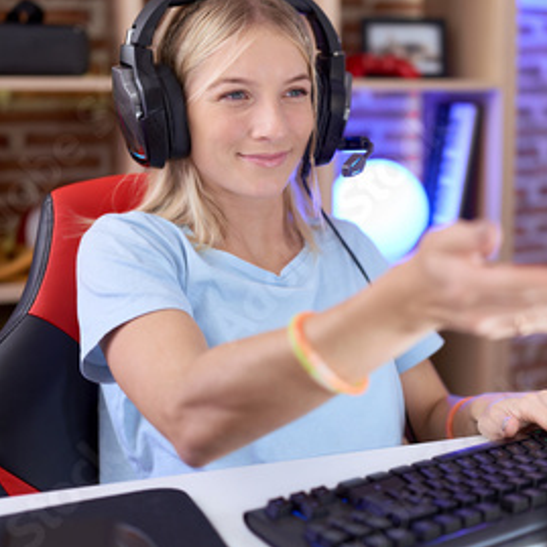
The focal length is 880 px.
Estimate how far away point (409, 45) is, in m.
2.393
